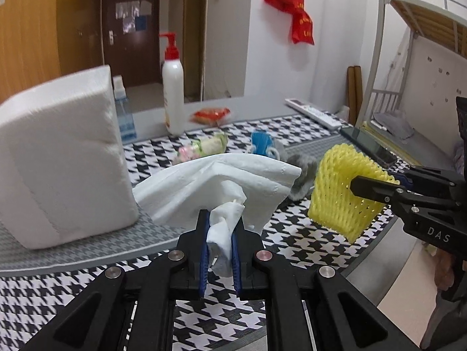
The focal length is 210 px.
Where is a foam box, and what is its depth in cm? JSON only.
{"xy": [46, 158], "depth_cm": 12.9}
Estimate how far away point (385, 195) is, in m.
0.124
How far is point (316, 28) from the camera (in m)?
1.358
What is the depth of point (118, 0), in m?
2.357
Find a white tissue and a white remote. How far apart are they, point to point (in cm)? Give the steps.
White tissue: at (233, 185), depth ~ 11.4 cm
White remote: at (325, 120), depth ~ 46.9 cm
Gap across the image ~ 29.1 cm
Depth gap = 46.9 - 11.4 = 35.5 cm
Distance = sqrt(gap across the image**2 + depth gap**2) = sqrt(29.1**2 + 35.5**2) = 45.9 cm
